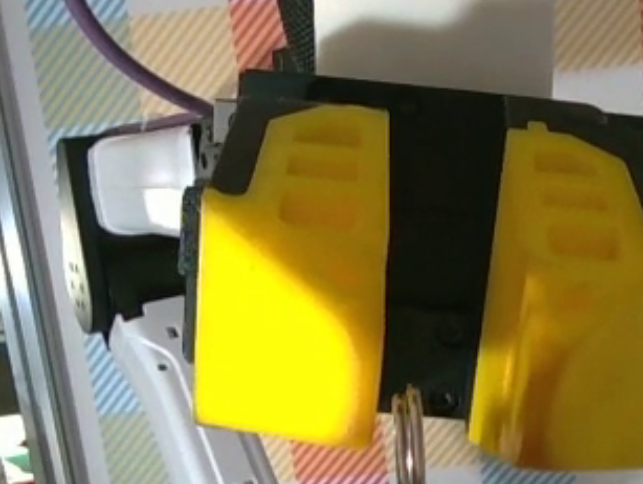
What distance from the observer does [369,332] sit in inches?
3.71

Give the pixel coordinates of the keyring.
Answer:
(411, 476)

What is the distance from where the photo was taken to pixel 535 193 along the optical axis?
0.124 m

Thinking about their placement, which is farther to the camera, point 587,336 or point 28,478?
point 28,478

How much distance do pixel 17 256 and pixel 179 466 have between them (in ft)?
1.160

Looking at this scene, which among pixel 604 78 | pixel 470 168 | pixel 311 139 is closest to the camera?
pixel 311 139

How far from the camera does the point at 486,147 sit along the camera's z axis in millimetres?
158

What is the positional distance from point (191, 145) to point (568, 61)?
41.5 centimetres

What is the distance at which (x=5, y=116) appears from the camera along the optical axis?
74.4cm

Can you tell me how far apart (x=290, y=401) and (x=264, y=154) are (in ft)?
0.139

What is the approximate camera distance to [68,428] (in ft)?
2.550

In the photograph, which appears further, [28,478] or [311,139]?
[28,478]

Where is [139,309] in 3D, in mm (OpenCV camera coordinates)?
(-108, 41, 508)

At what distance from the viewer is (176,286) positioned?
1.714 ft

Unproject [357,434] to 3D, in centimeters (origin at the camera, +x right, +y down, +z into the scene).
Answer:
(0.4, 2.2, 9.5)

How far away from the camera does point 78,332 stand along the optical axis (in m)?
0.769

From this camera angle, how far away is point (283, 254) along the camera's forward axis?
0.101m

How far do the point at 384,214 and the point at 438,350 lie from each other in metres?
0.062
